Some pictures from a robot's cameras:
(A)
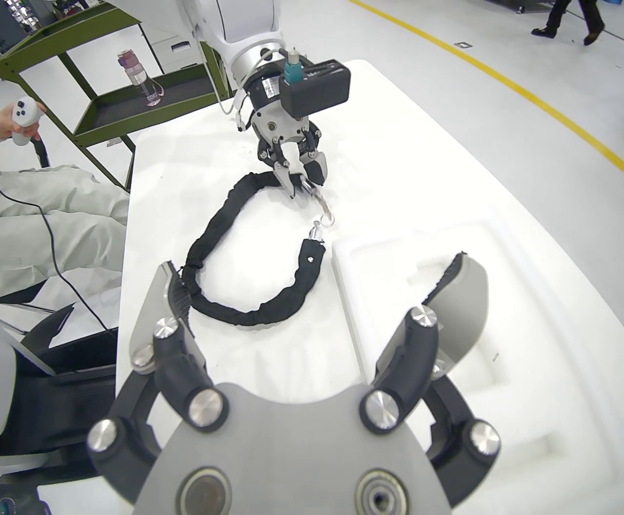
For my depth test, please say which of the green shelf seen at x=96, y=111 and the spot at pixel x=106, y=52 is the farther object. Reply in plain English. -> Given the green shelf seen at x=96, y=111 and the spot at pixel x=106, y=52, the farther one from the lens is the spot at pixel x=106, y=52.
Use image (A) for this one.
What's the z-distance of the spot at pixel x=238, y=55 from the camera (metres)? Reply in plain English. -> The spot at pixel x=238, y=55 has a depth from the camera of 0.27 metres.
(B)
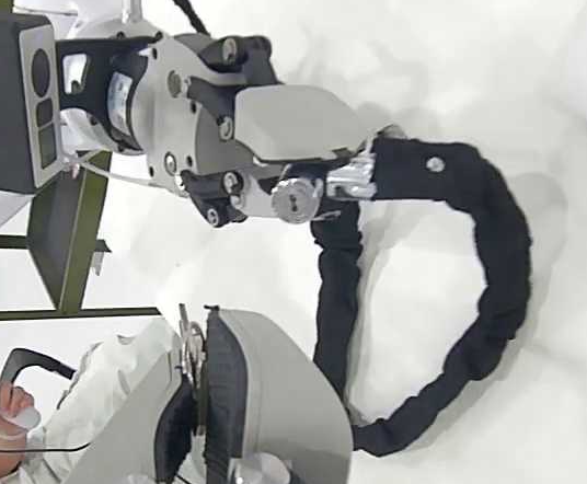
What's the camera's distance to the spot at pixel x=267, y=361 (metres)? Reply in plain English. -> The camera is separated from the spot at pixel x=267, y=361 by 0.11 metres.
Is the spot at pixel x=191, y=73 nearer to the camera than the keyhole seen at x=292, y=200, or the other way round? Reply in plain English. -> Comparing how far the keyhole seen at x=292, y=200 and the spot at pixel x=191, y=73 are from the camera, the nearer is the keyhole seen at x=292, y=200.
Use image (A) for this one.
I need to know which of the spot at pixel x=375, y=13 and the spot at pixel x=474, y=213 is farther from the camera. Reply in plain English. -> For the spot at pixel x=375, y=13 versus the spot at pixel x=474, y=213, the deeper object is the spot at pixel x=375, y=13.
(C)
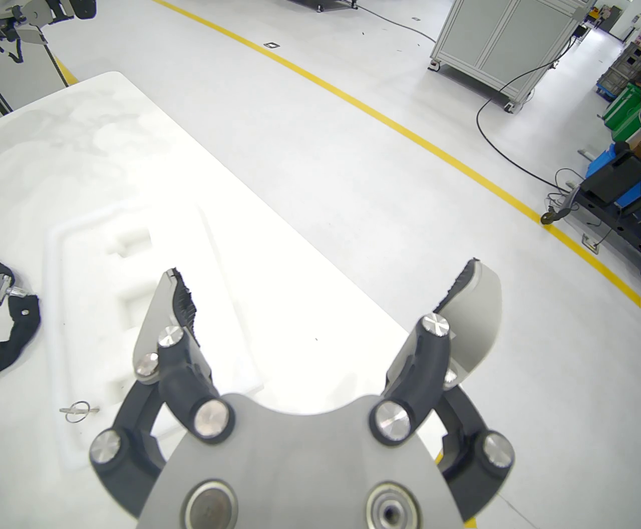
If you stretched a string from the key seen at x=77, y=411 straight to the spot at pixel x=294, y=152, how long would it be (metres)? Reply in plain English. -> A string stretched from the key seen at x=77, y=411 to the spot at pixel x=294, y=152 would measure 1.38 metres.
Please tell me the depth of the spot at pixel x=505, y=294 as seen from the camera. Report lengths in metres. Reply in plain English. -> The distance from the camera to the spot at pixel x=505, y=294 is 1.09 metres.
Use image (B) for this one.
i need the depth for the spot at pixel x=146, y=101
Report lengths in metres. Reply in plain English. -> The distance from the camera to the spot at pixel x=146, y=101 comes out to 0.28 metres.
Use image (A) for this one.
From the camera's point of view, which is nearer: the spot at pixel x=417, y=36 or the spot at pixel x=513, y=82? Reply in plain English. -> Of the two, the spot at pixel x=417, y=36 and the spot at pixel x=513, y=82, the one nearest the camera is the spot at pixel x=513, y=82.
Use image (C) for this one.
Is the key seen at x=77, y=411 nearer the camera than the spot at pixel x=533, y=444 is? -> Yes.
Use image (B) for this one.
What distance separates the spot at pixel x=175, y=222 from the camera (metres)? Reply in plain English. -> Seen from the camera, the spot at pixel x=175, y=222 lies at a depth of 0.55 metres.
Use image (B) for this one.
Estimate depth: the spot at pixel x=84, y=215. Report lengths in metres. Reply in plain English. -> The depth of the spot at pixel x=84, y=215 is 1.10 metres.
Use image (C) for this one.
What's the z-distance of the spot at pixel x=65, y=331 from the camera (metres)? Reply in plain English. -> Seen from the camera, the spot at pixel x=65, y=331 lies at a depth of 0.26 metres.
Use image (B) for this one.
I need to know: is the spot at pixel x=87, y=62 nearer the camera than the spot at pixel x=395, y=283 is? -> Yes.
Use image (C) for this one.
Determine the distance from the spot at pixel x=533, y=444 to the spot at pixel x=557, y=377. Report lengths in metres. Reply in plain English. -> The direct distance between the spot at pixel x=533, y=444 and the spot at pixel x=557, y=377 works out to 0.32 metres.
